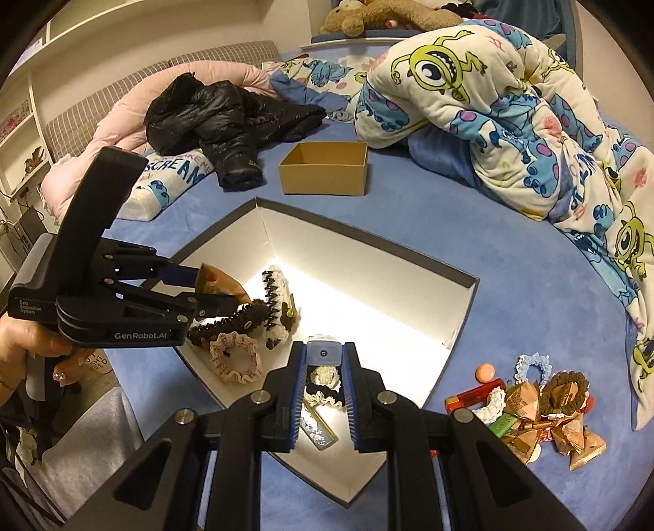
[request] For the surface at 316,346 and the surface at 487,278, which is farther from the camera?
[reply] The surface at 487,278.
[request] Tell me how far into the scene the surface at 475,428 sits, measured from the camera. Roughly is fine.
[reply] Approx. 56 millimeters.
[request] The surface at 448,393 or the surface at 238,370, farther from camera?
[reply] The surface at 238,370.
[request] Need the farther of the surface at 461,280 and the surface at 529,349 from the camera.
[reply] The surface at 529,349.
